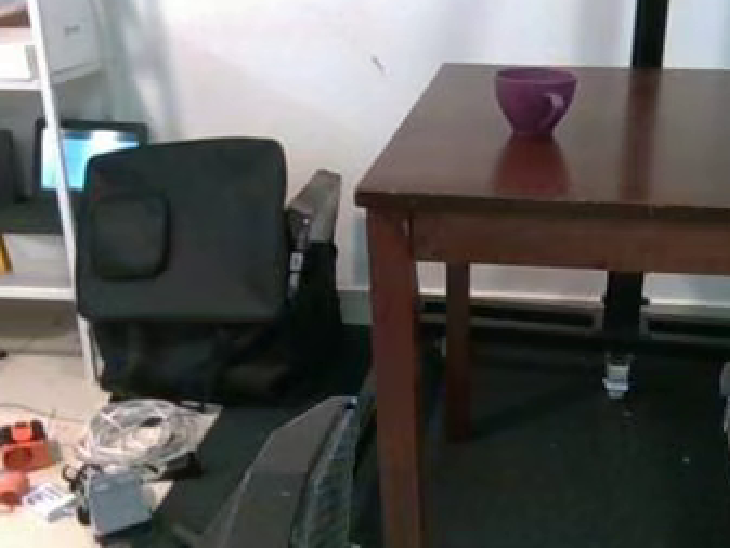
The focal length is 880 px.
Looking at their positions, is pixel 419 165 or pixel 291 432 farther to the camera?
pixel 419 165

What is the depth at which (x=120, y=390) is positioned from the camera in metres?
1.633

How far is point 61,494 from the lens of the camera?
139.0 cm

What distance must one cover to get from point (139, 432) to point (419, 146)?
0.878 m

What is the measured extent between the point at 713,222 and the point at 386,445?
371 mm

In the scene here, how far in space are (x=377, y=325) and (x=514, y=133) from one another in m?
0.265

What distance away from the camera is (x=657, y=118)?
3.138 ft

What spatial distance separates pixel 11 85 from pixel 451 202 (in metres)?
1.090

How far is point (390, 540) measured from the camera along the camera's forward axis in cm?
89.2

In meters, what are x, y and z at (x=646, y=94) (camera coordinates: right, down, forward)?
(0.355, -0.226, 1.080)

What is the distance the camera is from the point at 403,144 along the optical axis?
0.885 meters

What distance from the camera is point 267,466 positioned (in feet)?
0.300

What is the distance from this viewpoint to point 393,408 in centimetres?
83.0

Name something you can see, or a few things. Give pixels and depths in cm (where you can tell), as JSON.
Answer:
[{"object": "dark worktop", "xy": [728, 161]}, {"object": "purple cup", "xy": [533, 98], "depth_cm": 86.9}]

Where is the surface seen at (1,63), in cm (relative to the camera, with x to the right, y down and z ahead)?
(-60.3, -35.0, 154.8)

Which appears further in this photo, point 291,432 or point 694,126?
point 694,126

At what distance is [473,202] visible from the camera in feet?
2.377
